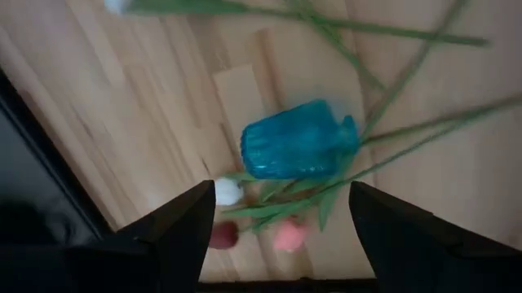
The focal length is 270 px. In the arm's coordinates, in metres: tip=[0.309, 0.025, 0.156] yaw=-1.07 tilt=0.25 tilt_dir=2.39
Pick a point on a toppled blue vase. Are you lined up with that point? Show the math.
Toppled blue vase: pixel (298, 139)
Where the gripper would land: (313, 101)
Gap right in the picture ≈ -0.009 m
Gap up in the picture ≈ -0.026 m
Picture right, in the arm's axes = (cos(yaw), sin(yaw)) = (cos(-1.07), sin(-1.07)) = (0.480, -0.877)
Picture up, in the arm's axes = (-sin(yaw), cos(yaw)) = (0.877, 0.480)
Move = gap right × picture right + gap up × picture up = -0.009 × (0.480, -0.877) + (-0.026) × (0.877, 0.480) = (-0.027, -0.005) m
New position = tip + move = (0.309, 0.025) + (-0.027, -0.005) = (0.282, 0.020) m
Length of the move = √((-0.027)² + (-0.005)²) = 0.027 m
Lined up (within 0.02 m)? 0.027 ≥ 0.02, so no
